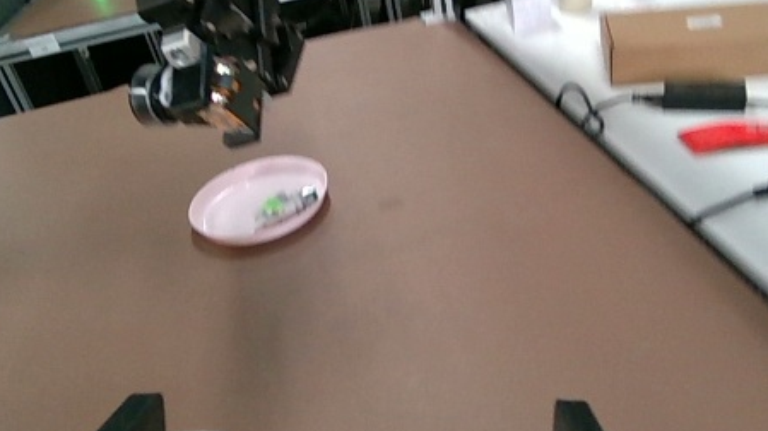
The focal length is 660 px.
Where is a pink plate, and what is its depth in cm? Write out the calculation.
Position in the image: (259, 200)
Edge pixels: (191, 222), (327, 181)
Apparent size = √((327 − 191)² + (222 − 181)²) = 142 px
Actual size ≈ 18.1 cm
Depth = focal length × actual size ÷ apparent size = 660 × 18.1 ÷ 142 = 84.1 cm
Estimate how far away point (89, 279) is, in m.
0.796
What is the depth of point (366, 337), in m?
0.645
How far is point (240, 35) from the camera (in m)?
0.407
